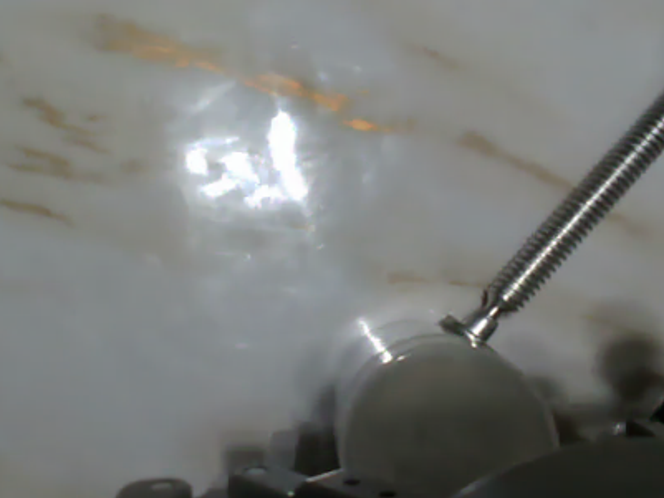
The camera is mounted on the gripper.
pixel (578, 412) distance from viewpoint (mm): 301
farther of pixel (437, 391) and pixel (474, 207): pixel (474, 207)
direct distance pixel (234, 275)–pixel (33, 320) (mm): 80
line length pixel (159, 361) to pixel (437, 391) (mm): 121
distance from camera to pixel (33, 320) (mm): 294
